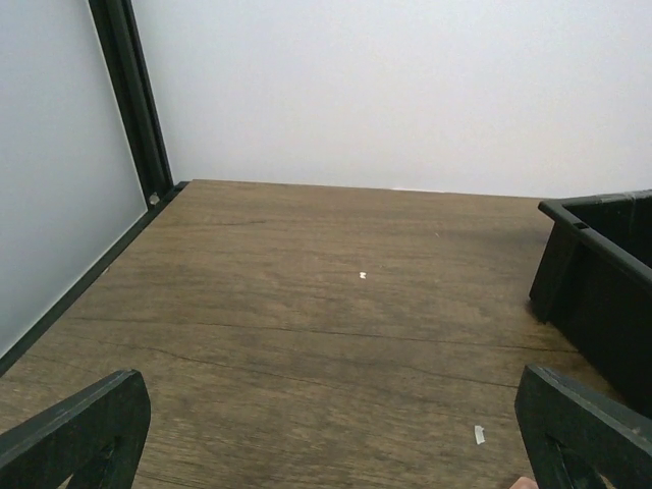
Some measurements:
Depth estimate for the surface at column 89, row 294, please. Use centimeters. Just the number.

30.8

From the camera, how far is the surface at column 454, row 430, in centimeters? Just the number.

21.3

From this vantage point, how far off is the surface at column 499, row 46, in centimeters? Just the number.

39.4

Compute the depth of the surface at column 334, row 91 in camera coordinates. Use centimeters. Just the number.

43.7

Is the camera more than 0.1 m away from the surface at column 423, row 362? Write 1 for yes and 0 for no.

1

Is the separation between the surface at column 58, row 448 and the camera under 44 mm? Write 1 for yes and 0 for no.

0

